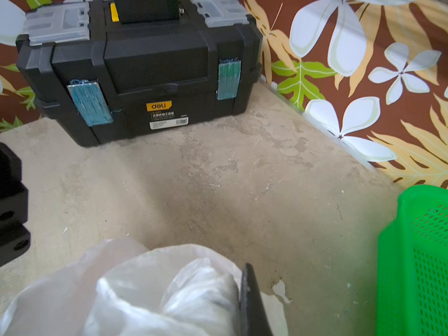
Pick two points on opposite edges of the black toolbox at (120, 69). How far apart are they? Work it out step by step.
True span ≈ 38.4 cm
Edge pixels: (26, 80), (259, 55)
Span in the image = sqrt((259 - 26)^2 + (80 - 55)^2) = 234 px
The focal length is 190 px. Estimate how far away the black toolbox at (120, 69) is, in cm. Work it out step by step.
Depth = focal length * true span / span in the image = 190 * 38.4 / 234 = 31.2 cm
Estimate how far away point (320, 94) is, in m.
0.492
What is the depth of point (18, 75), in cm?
41.7
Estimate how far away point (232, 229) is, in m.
0.341
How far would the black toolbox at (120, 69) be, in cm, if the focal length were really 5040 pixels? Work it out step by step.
Depth = focal length * true span / span in the image = 5040 * 38.4 / 234 = 827.1 cm
